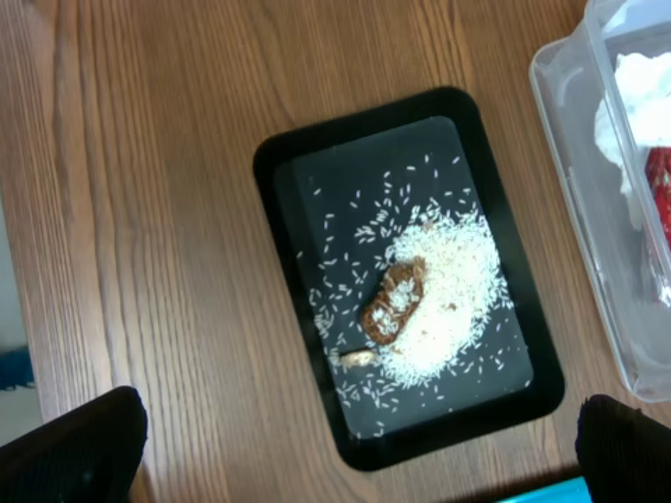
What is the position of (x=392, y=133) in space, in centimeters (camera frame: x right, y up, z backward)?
(5.0, 10.3, -39.5)

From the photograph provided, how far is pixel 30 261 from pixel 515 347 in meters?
0.42

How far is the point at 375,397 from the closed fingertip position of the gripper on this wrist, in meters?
0.30

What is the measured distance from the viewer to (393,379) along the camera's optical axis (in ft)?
1.26

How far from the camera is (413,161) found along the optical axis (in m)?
0.39

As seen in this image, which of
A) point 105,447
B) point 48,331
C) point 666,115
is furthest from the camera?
point 48,331

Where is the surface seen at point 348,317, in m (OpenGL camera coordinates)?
(0.012, -0.057, -0.388)

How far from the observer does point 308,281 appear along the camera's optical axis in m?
0.39

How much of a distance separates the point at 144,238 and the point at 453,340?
11.00 inches

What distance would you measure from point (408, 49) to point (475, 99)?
75 millimetres

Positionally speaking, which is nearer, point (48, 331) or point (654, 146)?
point (654, 146)

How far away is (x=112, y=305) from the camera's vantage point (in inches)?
15.75

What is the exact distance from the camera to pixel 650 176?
0.36 meters

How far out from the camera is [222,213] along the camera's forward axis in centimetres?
40.0

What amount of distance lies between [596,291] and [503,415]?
0.437 feet

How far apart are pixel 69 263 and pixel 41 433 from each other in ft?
1.24

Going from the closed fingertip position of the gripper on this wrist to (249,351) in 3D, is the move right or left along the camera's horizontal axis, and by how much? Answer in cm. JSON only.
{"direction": "left", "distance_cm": 7.8}

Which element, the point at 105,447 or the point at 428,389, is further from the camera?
the point at 428,389

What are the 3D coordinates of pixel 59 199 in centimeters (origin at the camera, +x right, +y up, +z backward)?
(-23.9, 4.5, -40.7)

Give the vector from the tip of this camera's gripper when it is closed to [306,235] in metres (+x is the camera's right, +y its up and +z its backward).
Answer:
(-0.029, 0.048, -0.299)

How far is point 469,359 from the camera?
0.38m

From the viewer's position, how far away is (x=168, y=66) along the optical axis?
410mm

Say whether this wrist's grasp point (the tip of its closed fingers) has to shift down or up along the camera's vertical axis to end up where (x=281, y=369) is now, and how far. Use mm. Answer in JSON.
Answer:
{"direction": "down", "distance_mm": 67}

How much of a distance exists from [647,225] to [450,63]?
216mm

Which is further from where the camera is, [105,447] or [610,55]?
[610,55]

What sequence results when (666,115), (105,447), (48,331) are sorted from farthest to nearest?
(48,331) → (666,115) → (105,447)

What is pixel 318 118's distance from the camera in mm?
401
